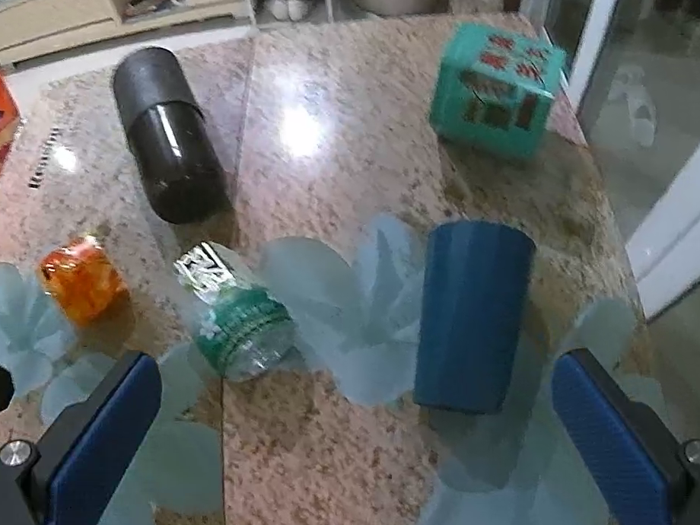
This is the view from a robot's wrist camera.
Operator: Is the dark blue cup located at (x=479, y=263) too wide for a parallel gripper with a 3 centimetres stroke?
Robot: yes
Operator: Going from the dark blue cup located at (x=479, y=263) to the teal box located at (x=497, y=84), what are the camera-frame left/right, up/down and forward/back distances? No need to be exact.
Robot: right 3 centimetres / up 13 centimetres / forward 5 centimetres
